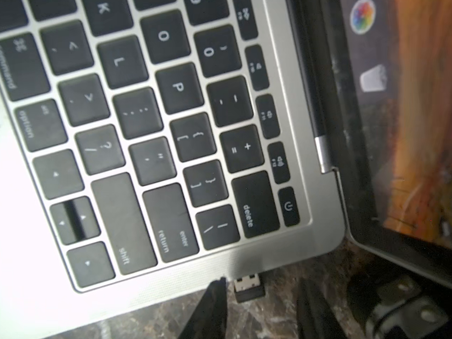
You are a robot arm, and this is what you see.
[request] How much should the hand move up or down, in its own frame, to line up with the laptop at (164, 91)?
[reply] 6.6 centimeters up
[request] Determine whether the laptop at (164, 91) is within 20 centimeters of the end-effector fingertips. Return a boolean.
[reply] True
